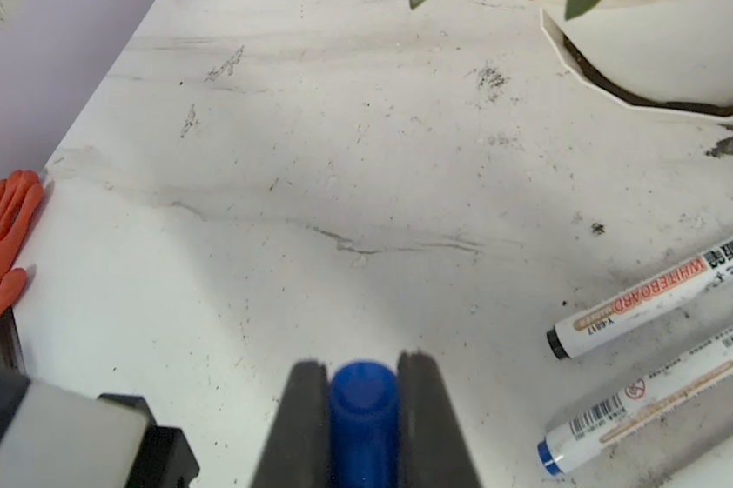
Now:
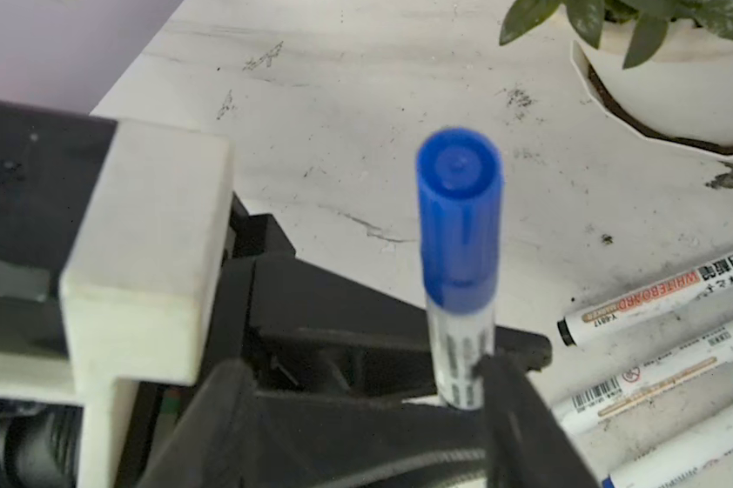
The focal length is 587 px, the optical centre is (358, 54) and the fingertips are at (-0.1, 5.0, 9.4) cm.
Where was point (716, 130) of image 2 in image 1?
[710, 87]
